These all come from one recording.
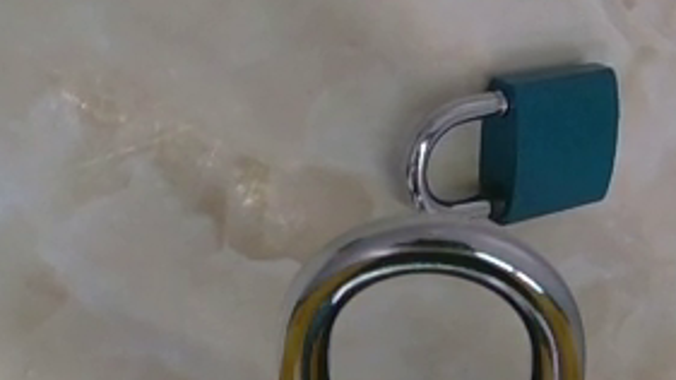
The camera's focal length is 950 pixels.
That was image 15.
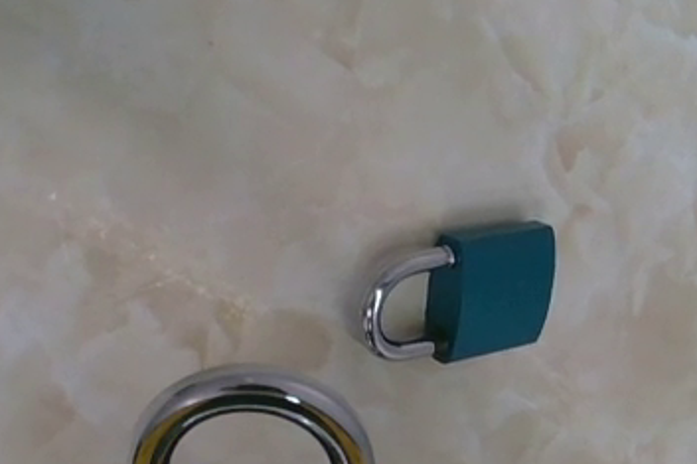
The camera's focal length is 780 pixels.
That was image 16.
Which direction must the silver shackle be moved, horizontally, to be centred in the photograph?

right

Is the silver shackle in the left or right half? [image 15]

right

